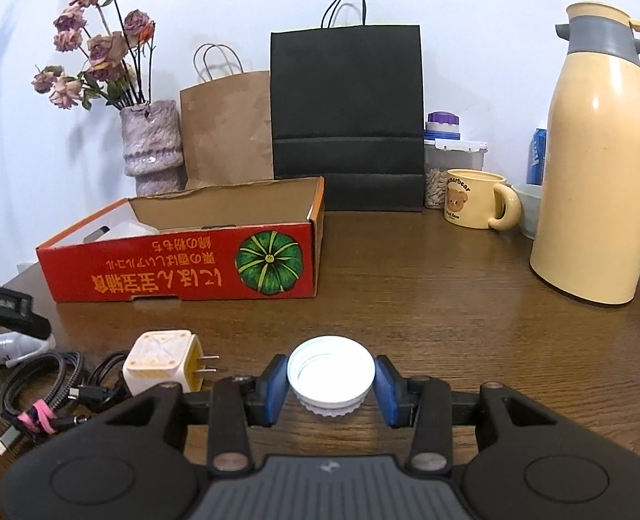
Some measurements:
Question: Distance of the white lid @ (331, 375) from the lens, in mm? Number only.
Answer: 132

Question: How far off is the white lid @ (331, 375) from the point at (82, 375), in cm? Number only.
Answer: 19.3

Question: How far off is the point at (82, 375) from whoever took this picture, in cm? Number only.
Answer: 19.2

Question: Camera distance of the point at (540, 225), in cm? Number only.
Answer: 31.4

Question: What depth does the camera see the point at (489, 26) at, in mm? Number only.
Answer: 490

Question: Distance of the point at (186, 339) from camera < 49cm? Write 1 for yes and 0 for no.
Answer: 1

